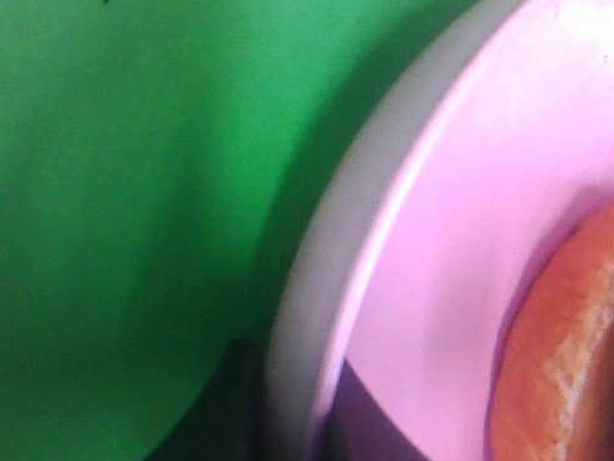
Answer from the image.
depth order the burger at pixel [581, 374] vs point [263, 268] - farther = The burger at pixel [581, 374]
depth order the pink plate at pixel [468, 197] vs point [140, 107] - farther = The pink plate at pixel [468, 197]
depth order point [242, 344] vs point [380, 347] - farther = Point [380, 347]
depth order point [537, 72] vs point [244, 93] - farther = Point [537, 72]
